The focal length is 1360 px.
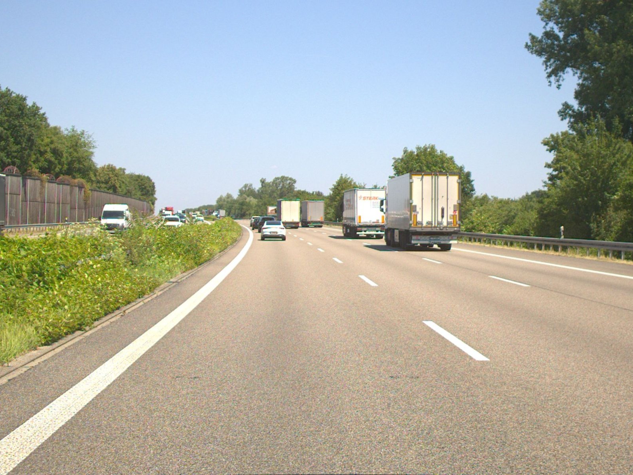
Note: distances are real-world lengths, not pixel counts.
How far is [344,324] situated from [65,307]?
14.0 feet

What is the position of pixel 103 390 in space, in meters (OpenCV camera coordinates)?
(-1.96, 1.39, 12.44)

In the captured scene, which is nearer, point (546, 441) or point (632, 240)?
point (546, 441)

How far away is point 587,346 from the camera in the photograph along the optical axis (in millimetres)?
17234

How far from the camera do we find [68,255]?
23941 mm

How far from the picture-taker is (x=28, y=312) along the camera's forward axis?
16944mm

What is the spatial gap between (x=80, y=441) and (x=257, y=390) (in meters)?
3.25

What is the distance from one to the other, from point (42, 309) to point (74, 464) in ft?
29.5

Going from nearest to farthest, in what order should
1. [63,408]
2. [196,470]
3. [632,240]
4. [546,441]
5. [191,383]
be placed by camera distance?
[196,470], [546,441], [63,408], [191,383], [632,240]

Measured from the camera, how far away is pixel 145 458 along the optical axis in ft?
29.2

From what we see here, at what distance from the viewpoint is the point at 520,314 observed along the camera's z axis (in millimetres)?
22985

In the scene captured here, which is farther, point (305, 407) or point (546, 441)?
point (305, 407)

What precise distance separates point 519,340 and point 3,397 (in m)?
8.28

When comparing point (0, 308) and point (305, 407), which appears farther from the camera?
point (0, 308)

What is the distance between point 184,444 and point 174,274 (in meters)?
25.3

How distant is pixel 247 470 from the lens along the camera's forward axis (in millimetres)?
8449

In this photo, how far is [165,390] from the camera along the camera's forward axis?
12.5m

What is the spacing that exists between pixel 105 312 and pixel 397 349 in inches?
223

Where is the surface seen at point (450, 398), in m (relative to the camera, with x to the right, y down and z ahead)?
(1.19, 1.41, 12.02)

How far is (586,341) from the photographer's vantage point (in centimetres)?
1786

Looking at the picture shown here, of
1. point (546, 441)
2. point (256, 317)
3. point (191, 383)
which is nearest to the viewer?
point (546, 441)

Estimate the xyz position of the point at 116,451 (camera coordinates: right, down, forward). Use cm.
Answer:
(-135, 143, 916)

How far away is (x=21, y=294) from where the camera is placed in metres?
17.0
